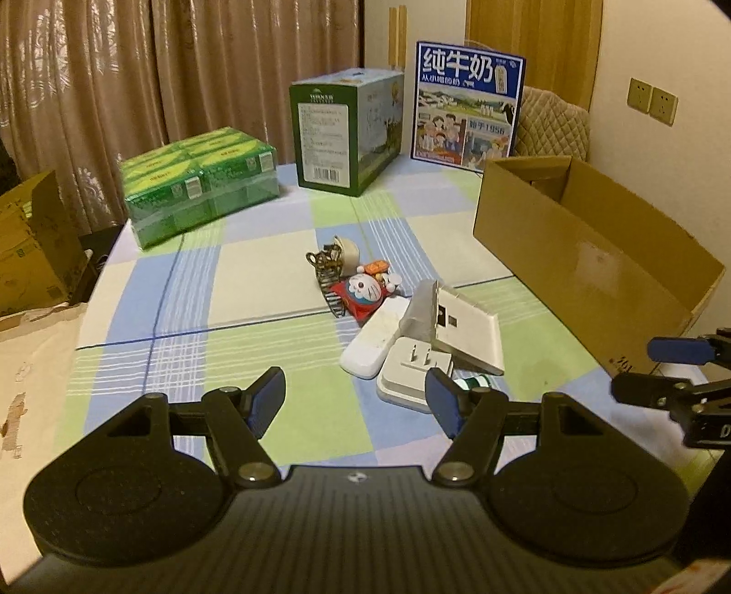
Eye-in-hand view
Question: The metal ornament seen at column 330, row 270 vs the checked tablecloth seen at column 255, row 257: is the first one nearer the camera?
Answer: yes

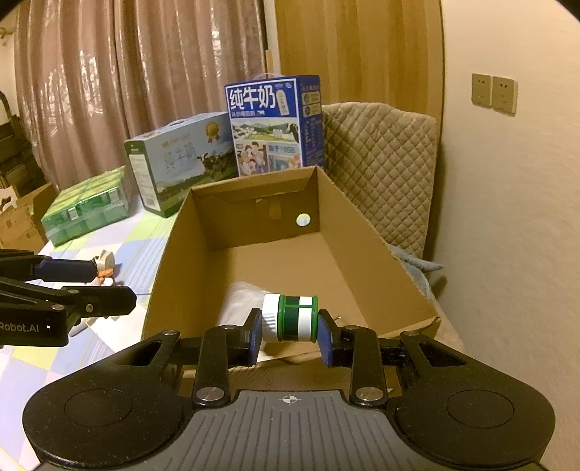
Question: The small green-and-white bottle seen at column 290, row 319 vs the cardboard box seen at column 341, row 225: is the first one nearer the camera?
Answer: yes

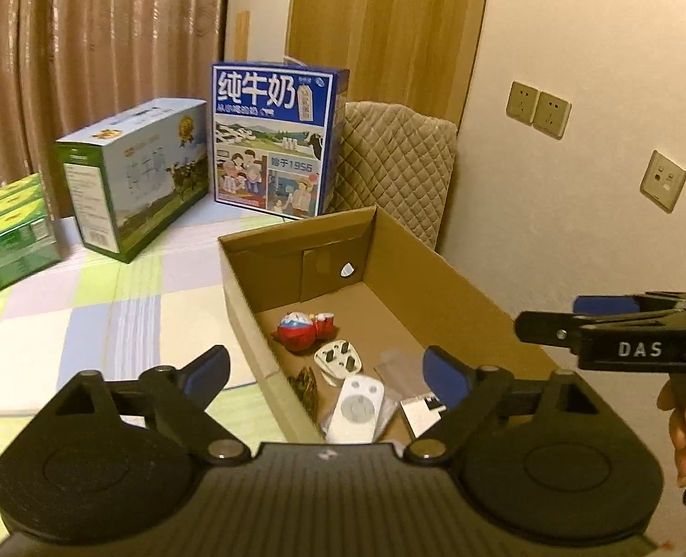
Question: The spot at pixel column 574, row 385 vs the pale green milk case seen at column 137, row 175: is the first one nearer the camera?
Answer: yes

